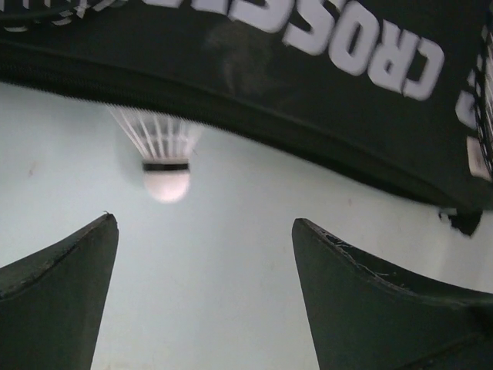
Fingertips to the bag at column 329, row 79, what's the distance? (Unit: cm)
15.0 centimetres.
does the tool need to go right to center on the shuttlecock
True or false?
False.
If we only count the gripper's forward direction, how far is the shuttlecock from the fingertips? (Unit: cm)
5.3 centimetres.
